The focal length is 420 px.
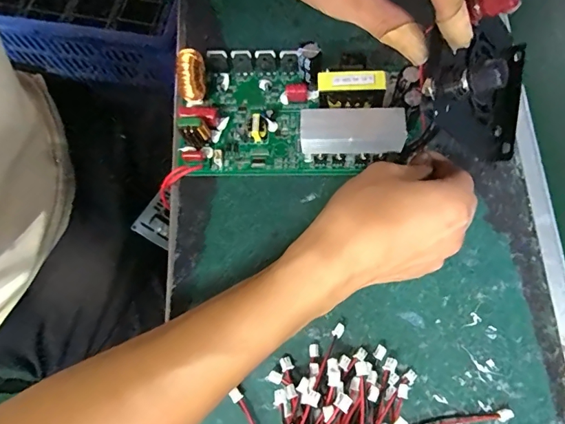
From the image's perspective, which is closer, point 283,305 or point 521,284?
point 283,305

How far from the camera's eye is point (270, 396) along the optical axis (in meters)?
0.282

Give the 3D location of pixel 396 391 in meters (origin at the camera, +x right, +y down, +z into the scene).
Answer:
(0.075, 0.118, 0.269)

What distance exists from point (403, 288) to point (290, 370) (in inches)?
3.84

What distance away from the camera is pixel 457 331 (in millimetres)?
281

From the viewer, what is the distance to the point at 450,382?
10.69 inches

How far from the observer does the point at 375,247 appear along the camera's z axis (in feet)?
0.715

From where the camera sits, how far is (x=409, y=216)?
220 mm

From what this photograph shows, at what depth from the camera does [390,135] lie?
10.75 inches

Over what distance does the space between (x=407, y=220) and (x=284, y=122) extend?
153mm

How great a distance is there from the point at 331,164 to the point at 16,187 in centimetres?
25.1

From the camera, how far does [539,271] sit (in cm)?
29.0

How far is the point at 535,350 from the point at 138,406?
0.819 ft

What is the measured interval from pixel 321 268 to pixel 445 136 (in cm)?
16.3

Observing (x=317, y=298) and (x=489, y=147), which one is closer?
(x=317, y=298)

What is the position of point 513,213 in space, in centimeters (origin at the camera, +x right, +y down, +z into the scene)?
(17.2, 0.1, 30.1)

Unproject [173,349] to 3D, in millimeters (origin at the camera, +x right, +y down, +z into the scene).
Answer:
(-54, 69, 212)

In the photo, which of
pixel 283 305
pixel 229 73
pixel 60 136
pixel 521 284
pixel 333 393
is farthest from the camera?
pixel 60 136

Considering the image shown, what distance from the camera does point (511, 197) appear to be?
304 millimetres

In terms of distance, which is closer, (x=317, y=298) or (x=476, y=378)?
(x=317, y=298)

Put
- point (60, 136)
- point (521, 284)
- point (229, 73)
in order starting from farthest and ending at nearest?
point (60, 136) → point (229, 73) → point (521, 284)

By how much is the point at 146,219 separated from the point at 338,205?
0.255 m

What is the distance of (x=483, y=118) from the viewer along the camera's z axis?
26.9 centimetres
